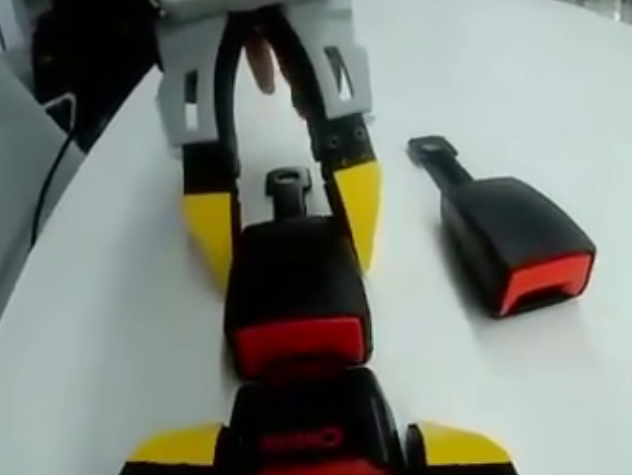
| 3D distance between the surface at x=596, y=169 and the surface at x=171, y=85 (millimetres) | 280 |
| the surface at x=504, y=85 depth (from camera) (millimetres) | 383 |
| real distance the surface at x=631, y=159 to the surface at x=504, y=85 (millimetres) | 176 |
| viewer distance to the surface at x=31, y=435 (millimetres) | 132 |
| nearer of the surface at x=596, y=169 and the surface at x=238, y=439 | surface at x=238, y=439 |
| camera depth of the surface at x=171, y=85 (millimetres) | 165 |
